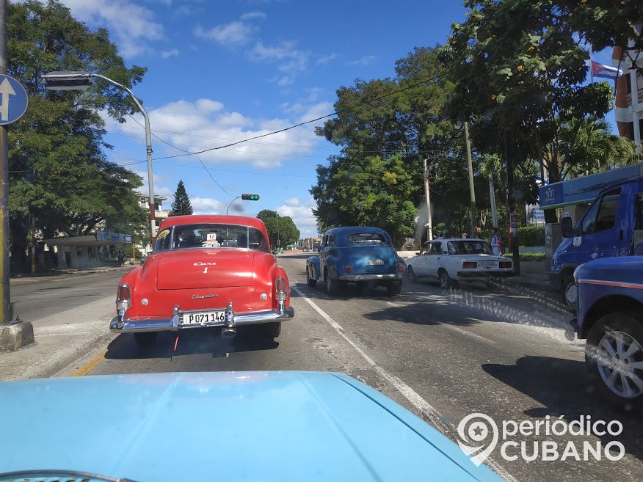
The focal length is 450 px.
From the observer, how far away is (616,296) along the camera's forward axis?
3863mm

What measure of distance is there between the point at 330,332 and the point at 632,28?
783 centimetres

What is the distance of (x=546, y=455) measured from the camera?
3.00 m

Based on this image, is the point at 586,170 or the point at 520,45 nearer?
the point at 520,45

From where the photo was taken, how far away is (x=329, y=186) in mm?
36406

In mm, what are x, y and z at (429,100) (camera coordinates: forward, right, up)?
(33125, 7889, 10285)

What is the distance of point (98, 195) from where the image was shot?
29516 millimetres

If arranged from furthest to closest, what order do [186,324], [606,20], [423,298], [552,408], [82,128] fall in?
1. [82,128]
2. [423,298]
3. [606,20]
4. [186,324]
5. [552,408]

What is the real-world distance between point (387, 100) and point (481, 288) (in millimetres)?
22999

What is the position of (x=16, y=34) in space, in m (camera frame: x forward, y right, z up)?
(27.56, -18.62, 12.63)

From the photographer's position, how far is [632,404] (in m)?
3.54

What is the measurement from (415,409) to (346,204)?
29.5 metres

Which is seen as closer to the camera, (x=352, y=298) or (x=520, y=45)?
(x=520, y=45)

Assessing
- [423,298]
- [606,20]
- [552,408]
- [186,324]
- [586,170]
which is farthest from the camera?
[586,170]

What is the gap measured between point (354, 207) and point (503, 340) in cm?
2648

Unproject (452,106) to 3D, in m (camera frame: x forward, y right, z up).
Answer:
(12.85, 3.73, 3.82)

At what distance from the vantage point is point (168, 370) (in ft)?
16.8

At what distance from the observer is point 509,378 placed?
4.60 meters

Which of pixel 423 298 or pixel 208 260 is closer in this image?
pixel 208 260

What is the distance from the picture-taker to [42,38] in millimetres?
28781

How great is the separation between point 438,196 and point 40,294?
2876 cm

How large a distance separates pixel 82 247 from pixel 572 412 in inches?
2000

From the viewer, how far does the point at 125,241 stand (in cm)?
4934
